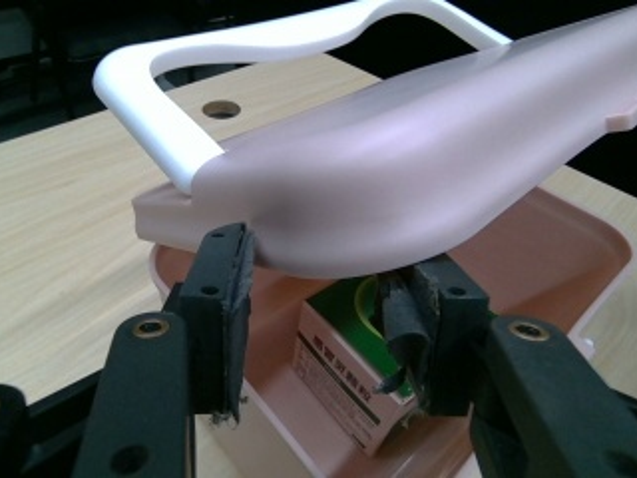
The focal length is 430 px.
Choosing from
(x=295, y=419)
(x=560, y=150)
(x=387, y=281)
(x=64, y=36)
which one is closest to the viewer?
(x=387, y=281)

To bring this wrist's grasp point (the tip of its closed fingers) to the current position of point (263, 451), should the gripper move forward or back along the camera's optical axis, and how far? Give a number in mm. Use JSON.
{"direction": "forward", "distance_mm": 64}

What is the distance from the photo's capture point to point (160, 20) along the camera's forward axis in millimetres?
1260

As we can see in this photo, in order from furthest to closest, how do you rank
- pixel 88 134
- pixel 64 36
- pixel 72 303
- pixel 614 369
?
pixel 64 36
pixel 88 134
pixel 614 369
pixel 72 303

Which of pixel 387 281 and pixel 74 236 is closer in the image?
pixel 387 281

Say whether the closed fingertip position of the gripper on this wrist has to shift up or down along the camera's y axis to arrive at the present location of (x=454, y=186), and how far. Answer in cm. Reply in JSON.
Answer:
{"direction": "up", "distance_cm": 1.9}

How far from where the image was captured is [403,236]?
9.0cm

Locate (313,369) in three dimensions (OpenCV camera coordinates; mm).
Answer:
(-4, 81, 270)

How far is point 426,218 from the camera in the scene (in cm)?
9.1

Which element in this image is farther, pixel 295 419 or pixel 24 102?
pixel 24 102

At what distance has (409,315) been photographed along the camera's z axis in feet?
0.282

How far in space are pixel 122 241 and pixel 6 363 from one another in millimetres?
129

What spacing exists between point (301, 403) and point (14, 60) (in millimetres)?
2050

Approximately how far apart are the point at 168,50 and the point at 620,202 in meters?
0.493

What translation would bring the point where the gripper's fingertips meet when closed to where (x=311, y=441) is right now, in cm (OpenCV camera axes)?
(-0.3, 11.8, 15.5)

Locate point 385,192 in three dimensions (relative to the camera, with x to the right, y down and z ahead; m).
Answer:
(0.013, -0.009, 0.087)

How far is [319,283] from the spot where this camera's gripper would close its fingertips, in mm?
222

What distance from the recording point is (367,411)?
241 mm

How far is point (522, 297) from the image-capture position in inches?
12.02

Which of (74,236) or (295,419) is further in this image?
(74,236)

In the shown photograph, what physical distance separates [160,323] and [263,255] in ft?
0.123

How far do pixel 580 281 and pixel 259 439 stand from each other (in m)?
0.211

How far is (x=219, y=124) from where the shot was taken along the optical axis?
0.520m

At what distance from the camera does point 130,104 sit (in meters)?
0.163

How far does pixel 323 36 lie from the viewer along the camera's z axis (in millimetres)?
233

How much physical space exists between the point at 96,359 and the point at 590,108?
30.4 cm

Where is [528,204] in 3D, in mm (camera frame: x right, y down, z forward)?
(129, -21, 279)
